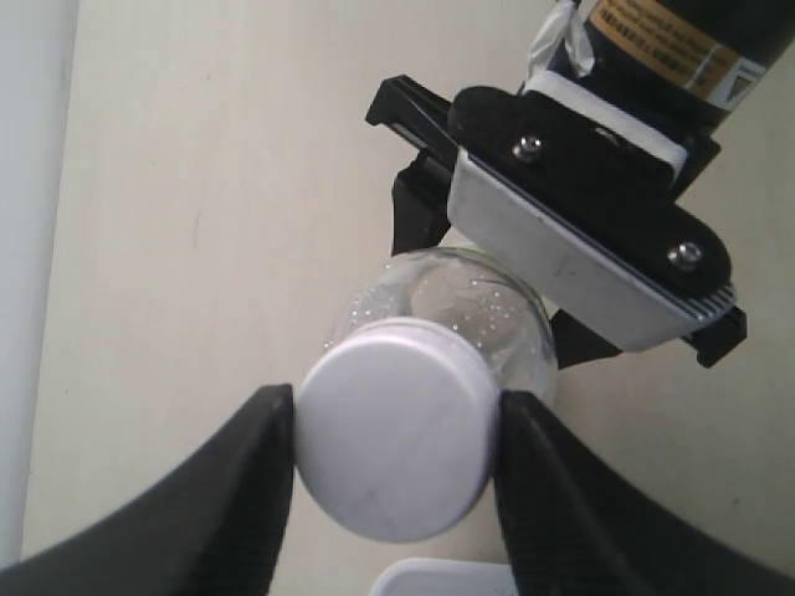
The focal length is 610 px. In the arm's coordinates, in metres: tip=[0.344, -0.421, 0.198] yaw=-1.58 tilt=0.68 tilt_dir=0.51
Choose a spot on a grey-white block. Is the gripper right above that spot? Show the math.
Grey-white block: pixel (584, 261)
Spot straight below the gripper: (554, 415)
Offset right in the picture ≈ 0.034 m
Offset up in the picture ≈ 0.040 m
Picture right, in the arm's axes = (cos(yaw), sin(yaw)) = (cos(-1.58), sin(-1.58)) = (-0.009, -1.000)
Picture up, in the arm's axes = (-sin(yaw), cos(yaw)) = (1.000, -0.009)
Move = offset right × picture right + offset up × picture up = 0.034 × (-0.009, -1.000) + 0.040 × (1.000, -0.009) = (0.040, -0.034) m
Goal = tip + move = (0.344, -0.421) + (0.040, -0.034) = (0.384, -0.455) m
Distance to move = √(0.040² + (-0.034)²) = 0.052 m
Lined up (within 0.02 m)? 0.052 ≥ 0.02, so no
